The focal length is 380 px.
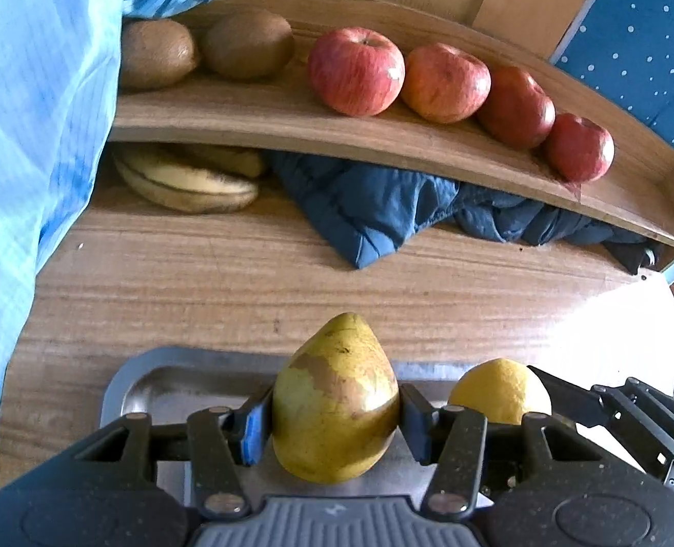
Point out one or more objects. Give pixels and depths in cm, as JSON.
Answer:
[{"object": "dark blue quilted cloth", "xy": [399, 212], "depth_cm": 25.0}, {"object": "wooden table", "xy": [204, 284], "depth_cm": 21.4}, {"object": "yellow-green pear", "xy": [335, 402], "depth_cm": 11.6}, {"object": "metal tray", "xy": [153, 386], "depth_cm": 16.0}, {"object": "wooden shelf", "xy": [281, 125], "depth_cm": 21.3}, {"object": "lemon", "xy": [499, 391], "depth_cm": 15.0}]

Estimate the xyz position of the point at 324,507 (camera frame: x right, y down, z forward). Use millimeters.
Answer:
(-2, 41, 57)

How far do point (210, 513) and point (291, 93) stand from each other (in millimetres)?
242

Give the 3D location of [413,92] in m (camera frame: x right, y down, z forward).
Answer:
(0.053, -0.127, 0.241)

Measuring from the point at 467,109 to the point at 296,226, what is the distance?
0.476ft

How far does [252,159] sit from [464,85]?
15.1 centimetres

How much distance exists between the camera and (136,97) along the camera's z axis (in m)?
0.199

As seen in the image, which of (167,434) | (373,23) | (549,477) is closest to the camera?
(549,477)

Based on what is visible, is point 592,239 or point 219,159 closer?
point 219,159

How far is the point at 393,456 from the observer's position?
182mm

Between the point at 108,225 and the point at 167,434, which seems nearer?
the point at 167,434

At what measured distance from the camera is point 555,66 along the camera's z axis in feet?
0.931

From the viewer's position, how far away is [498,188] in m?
0.258

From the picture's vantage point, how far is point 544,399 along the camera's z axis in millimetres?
147

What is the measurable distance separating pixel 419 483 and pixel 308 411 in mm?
104

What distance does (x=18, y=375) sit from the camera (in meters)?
0.147

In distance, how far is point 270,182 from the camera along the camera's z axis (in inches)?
10.67

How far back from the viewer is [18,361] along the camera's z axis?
15.1 centimetres
